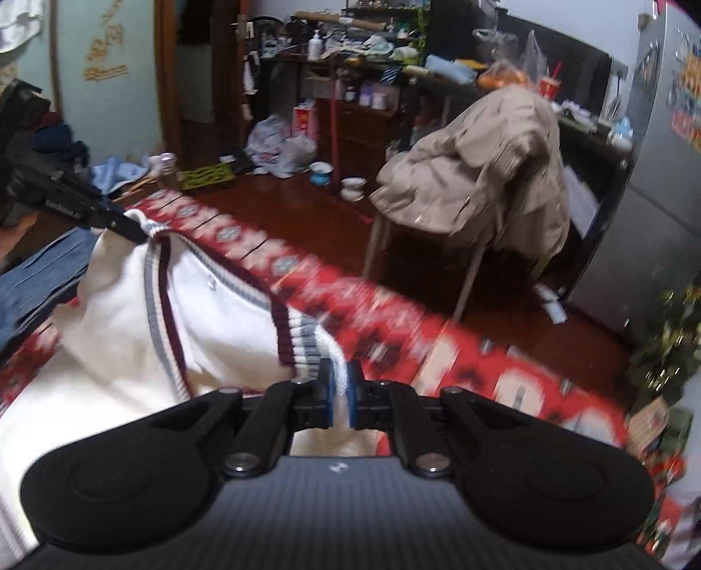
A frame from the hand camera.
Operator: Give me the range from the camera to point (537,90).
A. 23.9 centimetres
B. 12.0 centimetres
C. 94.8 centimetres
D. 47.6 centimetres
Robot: C
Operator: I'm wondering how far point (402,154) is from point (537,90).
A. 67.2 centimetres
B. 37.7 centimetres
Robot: A
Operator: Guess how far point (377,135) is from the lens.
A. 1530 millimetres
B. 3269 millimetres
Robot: A
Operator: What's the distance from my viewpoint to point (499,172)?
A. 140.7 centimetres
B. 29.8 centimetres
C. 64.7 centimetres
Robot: C
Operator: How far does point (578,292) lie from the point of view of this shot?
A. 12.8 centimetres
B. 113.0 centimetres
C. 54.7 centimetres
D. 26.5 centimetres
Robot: B
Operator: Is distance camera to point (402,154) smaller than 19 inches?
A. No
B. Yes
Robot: A
